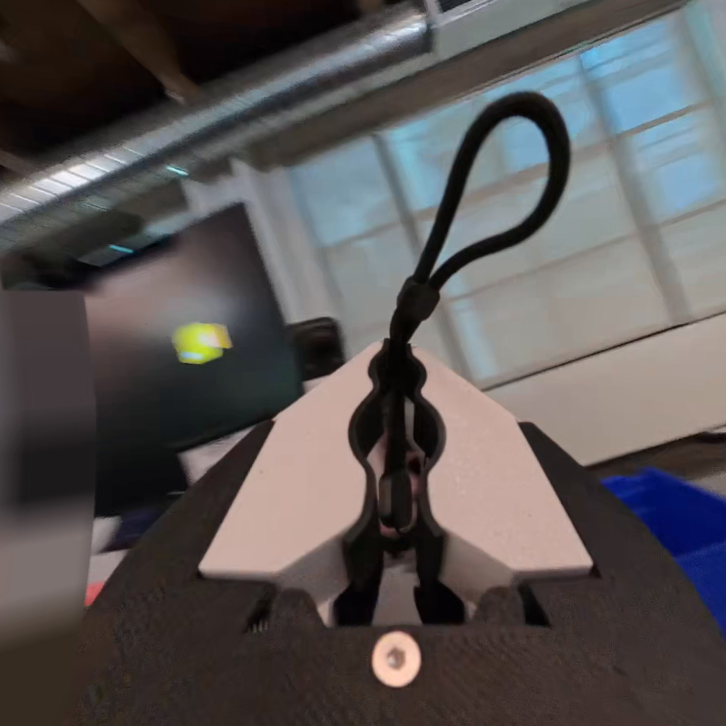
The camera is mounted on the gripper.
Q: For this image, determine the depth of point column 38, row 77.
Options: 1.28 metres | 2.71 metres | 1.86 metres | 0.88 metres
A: 2.71 metres
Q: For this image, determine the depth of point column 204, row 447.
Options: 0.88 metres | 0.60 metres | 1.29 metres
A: 0.88 metres
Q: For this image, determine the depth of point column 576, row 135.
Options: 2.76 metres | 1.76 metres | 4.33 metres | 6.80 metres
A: 2.76 metres
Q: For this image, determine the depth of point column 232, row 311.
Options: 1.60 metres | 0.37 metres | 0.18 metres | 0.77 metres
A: 1.60 metres
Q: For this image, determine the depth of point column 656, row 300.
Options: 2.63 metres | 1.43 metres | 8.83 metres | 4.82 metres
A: 2.63 metres
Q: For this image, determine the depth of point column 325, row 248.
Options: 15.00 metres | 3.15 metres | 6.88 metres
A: 3.15 metres
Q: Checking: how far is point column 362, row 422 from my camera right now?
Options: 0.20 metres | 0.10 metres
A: 0.10 metres
